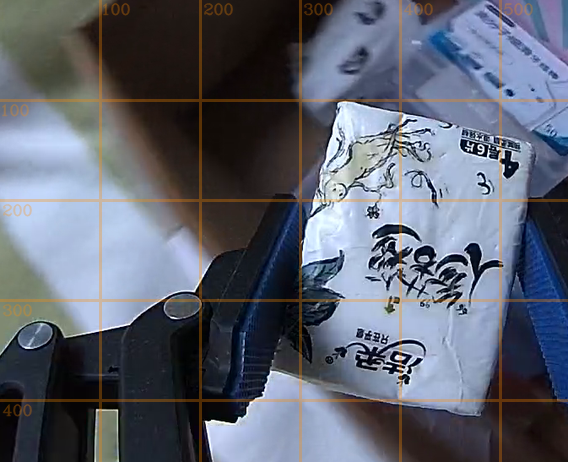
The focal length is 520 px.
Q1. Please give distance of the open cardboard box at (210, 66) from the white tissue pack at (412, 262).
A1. roughly 17.0 centimeters

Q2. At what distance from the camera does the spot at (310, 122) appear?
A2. roughly 24.9 centimeters

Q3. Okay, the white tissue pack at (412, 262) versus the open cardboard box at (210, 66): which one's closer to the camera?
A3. the white tissue pack

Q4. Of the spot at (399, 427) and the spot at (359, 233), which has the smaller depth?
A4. the spot at (359, 233)

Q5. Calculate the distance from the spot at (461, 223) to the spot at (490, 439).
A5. roughly 12.5 centimeters

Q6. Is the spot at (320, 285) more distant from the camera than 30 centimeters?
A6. no

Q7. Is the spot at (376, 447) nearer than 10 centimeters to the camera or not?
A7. no

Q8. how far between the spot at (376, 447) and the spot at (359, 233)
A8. roughly 7.6 centimeters

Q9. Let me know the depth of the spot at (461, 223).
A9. roughly 10.4 centimeters

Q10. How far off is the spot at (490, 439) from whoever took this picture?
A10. roughly 18.4 centimeters

